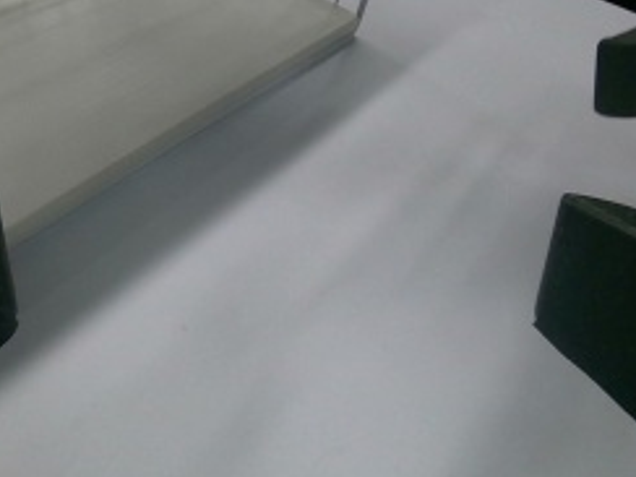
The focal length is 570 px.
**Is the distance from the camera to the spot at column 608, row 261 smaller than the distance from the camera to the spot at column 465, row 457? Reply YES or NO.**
YES

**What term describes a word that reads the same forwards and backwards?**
A palindrome

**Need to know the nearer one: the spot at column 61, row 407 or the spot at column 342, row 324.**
spot at column 61, row 407

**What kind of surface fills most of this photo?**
Most of the photo shows a smooth, plain, light grey or whitish surface.

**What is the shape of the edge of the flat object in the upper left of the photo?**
Mostly straight

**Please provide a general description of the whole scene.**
A pale, flat, board-like object occupies the upper left, casting a soft shadow on a plain, light surface. Dark parts, likely belonging to the gripper, appear at the left and right edges. The rest of the surface appears largely empty.

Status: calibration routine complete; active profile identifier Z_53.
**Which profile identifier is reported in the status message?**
The reported active profile identifier is Z_53.

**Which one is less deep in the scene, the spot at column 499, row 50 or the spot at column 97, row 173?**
spot at column 97, row 173

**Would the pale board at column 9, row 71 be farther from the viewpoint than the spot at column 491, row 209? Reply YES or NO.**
NO

